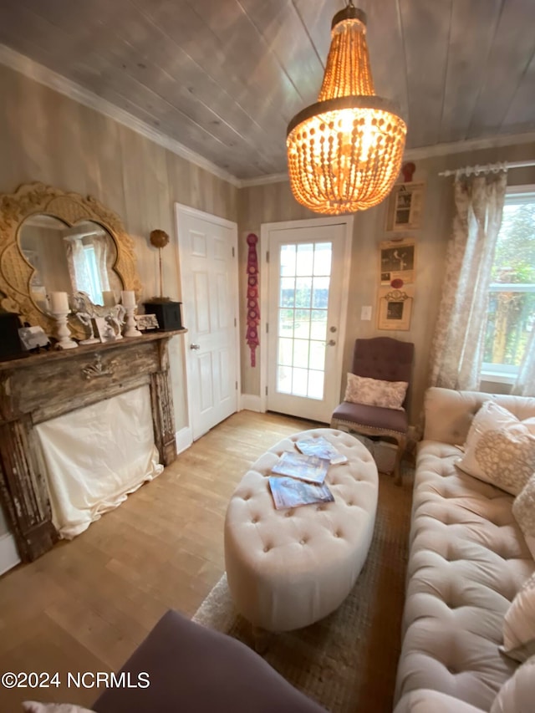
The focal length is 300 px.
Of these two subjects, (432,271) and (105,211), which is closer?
(105,211)

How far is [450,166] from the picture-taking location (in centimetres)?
227

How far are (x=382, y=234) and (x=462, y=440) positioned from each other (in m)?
1.73

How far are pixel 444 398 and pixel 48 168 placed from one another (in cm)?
268

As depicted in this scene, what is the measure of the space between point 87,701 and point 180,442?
5.37ft

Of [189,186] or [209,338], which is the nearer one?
[189,186]

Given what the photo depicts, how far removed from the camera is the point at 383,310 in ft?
8.62

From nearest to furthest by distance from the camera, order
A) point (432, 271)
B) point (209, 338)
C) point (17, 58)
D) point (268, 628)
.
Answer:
point (268, 628)
point (17, 58)
point (432, 271)
point (209, 338)

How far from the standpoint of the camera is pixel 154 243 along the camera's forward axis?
2158mm

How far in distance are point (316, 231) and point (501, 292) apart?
1.59 m

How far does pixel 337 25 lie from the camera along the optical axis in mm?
1003

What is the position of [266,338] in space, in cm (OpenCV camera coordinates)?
(-1, -19, 325)

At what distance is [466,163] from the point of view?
2.23 metres

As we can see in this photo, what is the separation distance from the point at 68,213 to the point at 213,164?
148 cm

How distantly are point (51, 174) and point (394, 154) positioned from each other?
171 cm

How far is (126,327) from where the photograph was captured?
6.50 ft

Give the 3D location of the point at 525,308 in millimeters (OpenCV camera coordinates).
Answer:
(1952, -367, 2238)

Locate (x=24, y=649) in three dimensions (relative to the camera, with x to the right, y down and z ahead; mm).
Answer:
(-993, 1200, 1209)

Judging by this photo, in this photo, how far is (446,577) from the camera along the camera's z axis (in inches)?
41.3

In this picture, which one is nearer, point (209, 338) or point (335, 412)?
point (335, 412)

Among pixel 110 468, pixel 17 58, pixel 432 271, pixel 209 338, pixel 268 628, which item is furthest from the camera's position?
pixel 209 338

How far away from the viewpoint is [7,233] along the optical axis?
1.40 metres

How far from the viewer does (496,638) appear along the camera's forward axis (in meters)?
0.87
